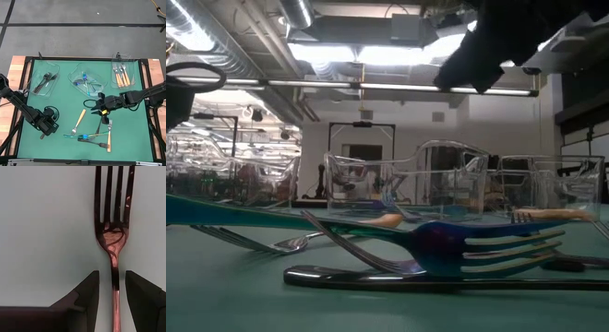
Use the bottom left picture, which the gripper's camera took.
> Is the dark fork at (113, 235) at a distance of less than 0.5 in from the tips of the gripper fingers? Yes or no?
No.
